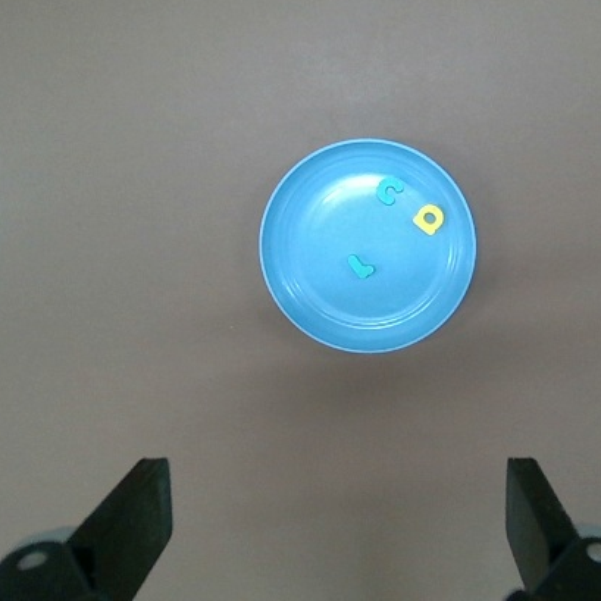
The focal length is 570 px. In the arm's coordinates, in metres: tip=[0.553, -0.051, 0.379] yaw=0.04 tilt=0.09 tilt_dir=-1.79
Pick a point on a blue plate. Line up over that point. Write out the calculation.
Blue plate: at (366, 227)
Where the gripper would land: (374, 250)
Offset right in the image: about -0.007 m
Offset up in the image: about 0.022 m
Image right, in the arm's axes = (cos(yaw), sin(yaw)) = (cos(0.04), sin(0.04)) = (0.999, 0.040)
Image up, in the arm's axes = (-sin(yaw), cos(yaw)) = (-0.040, 0.999)
Move = offset right * image right + offset up * image up = -0.007 * (0.999, 0.040) + 0.022 * (-0.040, 0.999) = (-0.008, 0.022) m
Goal = tip + move = (0.553, -0.051) + (-0.008, 0.022) = (0.545, -0.029) m
Length of the move = sqrt((-0.008)^2 + 0.022^2) = 0.023 m
Lined up already (within 0.02 m)? 0.023 >= 0.02, so no
